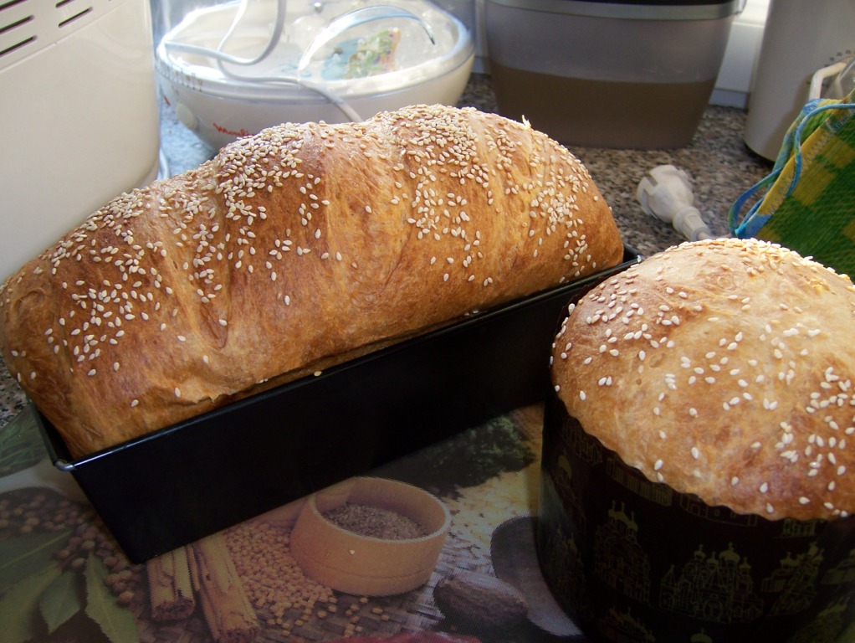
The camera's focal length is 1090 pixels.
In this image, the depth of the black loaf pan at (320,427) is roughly 47.9 centimeters.
